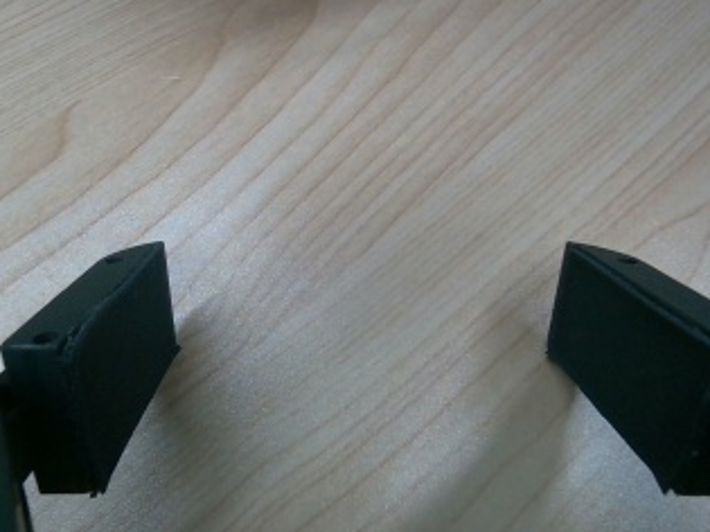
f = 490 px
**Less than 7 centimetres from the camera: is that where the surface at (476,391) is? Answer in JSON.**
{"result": false}

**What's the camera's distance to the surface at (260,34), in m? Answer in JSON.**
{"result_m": 0.141}

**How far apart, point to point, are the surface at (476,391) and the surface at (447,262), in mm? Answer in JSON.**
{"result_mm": 29}

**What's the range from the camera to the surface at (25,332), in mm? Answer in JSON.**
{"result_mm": 60}

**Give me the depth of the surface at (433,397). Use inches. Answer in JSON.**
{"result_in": 4.0}

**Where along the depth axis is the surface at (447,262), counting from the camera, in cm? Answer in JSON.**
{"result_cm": 11.3}

